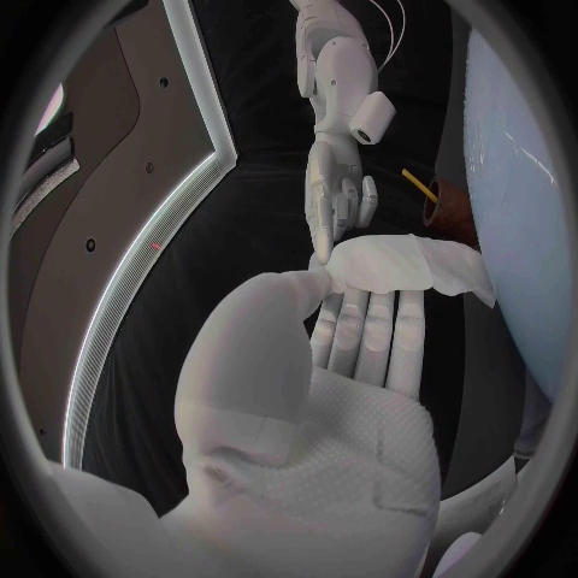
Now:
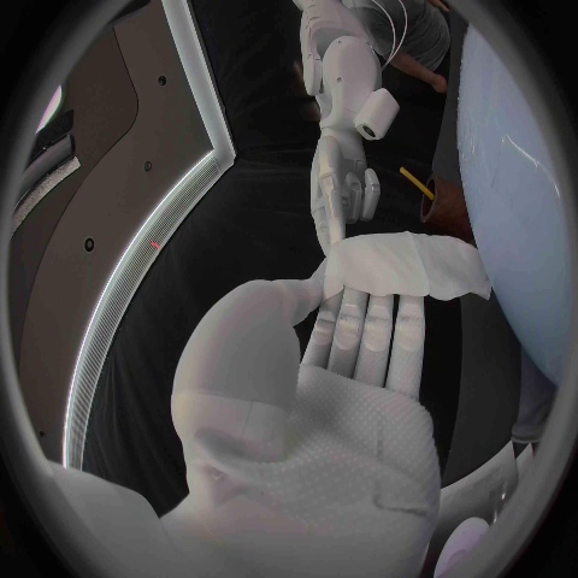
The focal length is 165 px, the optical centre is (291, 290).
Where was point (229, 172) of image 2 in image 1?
[230, 174]
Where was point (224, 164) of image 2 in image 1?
[226, 166]
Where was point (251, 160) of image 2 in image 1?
[252, 162]
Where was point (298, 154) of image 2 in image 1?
[299, 156]
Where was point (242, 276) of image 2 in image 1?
[242, 278]
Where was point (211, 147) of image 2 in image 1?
[212, 149]
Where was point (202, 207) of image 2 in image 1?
[204, 209]
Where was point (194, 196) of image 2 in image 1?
[196, 198]
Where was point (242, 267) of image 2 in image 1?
[243, 270]
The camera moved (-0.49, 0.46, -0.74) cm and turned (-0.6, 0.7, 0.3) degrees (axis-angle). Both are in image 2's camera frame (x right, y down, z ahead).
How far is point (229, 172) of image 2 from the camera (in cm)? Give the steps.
Same point in image 1: (230, 174)
Lens distortion: too large to triangulate
Depth ~ 127.8 cm
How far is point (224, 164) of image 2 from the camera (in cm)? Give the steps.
Same point in image 1: (226, 166)
Lens distortion: too large to triangulate
Depth ~ 127.4 cm
